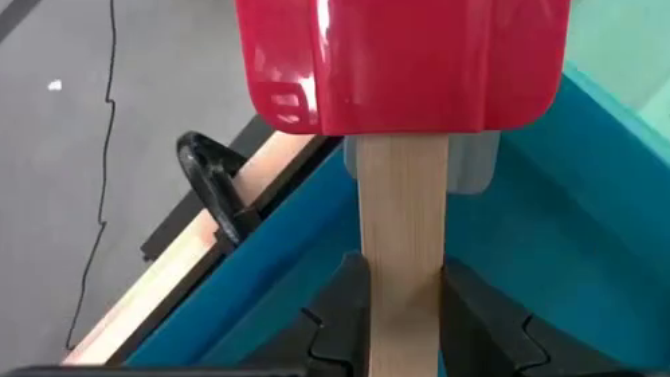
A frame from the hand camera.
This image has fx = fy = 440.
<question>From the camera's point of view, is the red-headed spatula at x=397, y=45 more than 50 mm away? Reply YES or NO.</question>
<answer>YES.</answer>
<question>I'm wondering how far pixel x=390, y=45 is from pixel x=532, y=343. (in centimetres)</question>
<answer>Roughly 5.5 cm in a straight line.</answer>
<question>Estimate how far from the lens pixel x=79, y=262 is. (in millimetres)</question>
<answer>Pixel x=79, y=262 sits about 1200 mm away.</answer>
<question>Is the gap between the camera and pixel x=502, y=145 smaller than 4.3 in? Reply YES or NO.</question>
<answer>NO.</answer>
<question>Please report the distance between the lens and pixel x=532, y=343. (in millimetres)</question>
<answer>I'd estimate 62 mm.</answer>
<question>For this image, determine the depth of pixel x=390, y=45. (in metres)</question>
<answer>Depth: 0.079 m.</answer>
